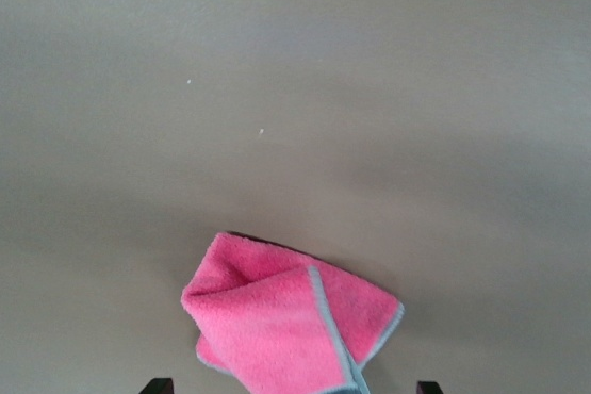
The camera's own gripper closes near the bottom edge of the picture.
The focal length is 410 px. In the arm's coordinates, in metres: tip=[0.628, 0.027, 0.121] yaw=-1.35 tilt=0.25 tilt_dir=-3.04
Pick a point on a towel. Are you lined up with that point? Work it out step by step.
Towel: pixel (289, 323)
Going straight down, the gripper lands at: (309, 299)
Error right in the image ≈ -0.014 m
Error up in the image ≈ -0.019 m
Image right, in the arm's axes = (cos(yaw), sin(yaw)) = (cos(-1.35), sin(-1.35)) = (0.219, -0.976)
Image up, in the arm's axes = (-sin(yaw), cos(yaw)) = (0.976, 0.219)
Move = error right × image right + error up × image up = -0.014 × (0.219, -0.976) + (-0.019) × (0.976, 0.219) = (-0.022, 0.010) m
Target = tip + move = (0.628, 0.027) + (-0.022, 0.010) = (0.606, 0.037) m
Length of the move = √((-0.022)² + 0.010²) = 0.024 m
Lined up (within 0.02 m)? 0.024 ≥ 0.02, so no
